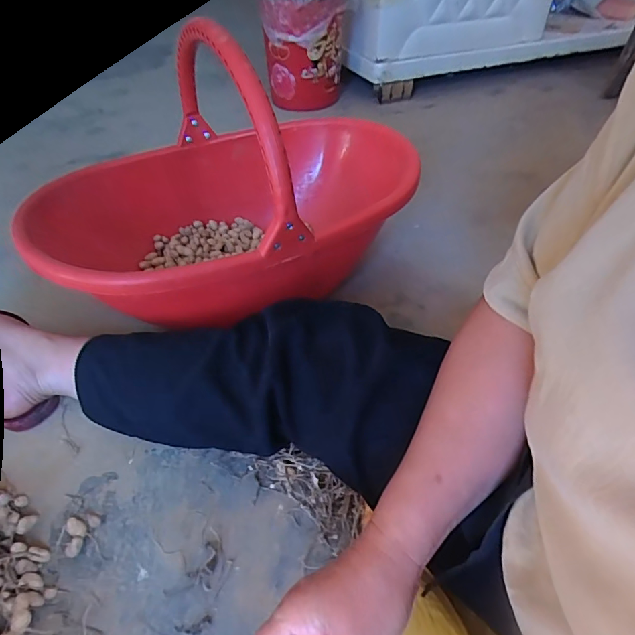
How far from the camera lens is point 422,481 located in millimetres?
284

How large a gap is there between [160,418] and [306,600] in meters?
0.242

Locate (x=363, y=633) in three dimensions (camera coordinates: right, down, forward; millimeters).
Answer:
(26, 177, 243)

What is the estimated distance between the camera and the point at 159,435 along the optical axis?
0.447 metres

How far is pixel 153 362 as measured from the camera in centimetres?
45.2

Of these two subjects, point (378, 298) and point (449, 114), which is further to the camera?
point (449, 114)

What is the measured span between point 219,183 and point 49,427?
0.451m

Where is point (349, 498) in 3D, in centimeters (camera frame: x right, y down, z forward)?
(3.1, 18.0, 43.0)

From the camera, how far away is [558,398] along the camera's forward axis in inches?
7.51

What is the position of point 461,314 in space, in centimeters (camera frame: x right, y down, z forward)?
(21.3, -0.4, 64.6)

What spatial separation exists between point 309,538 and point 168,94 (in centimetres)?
99.3

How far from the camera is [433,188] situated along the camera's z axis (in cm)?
91.6

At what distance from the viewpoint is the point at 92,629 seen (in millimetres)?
372

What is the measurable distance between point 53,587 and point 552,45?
181.9cm

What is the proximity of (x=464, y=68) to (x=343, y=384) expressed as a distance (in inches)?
52.25

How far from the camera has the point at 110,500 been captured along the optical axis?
455 mm

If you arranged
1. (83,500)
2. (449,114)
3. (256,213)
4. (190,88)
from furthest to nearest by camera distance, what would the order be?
1. (449,114)
2. (256,213)
3. (190,88)
4. (83,500)

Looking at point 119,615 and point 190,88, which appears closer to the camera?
point 119,615

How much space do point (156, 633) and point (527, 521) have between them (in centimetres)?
32.2

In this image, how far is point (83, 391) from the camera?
47.5 cm

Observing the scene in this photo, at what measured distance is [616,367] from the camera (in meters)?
0.163

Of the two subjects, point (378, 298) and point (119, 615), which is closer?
point (119, 615)

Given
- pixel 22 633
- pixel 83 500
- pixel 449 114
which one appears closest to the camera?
pixel 22 633
